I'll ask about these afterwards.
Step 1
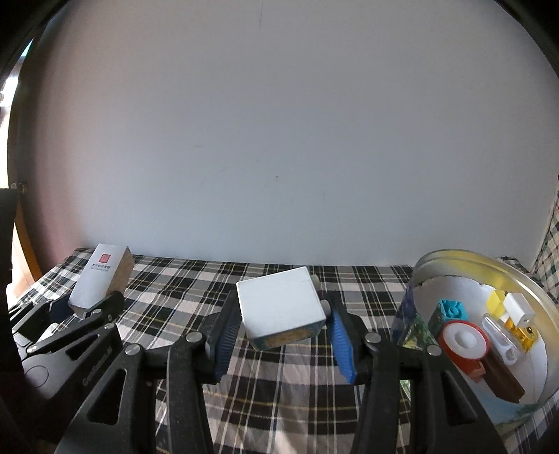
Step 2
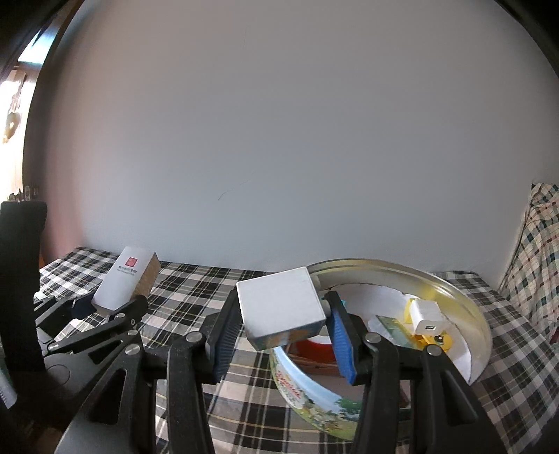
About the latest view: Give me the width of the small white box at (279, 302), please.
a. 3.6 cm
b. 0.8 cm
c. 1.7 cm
a
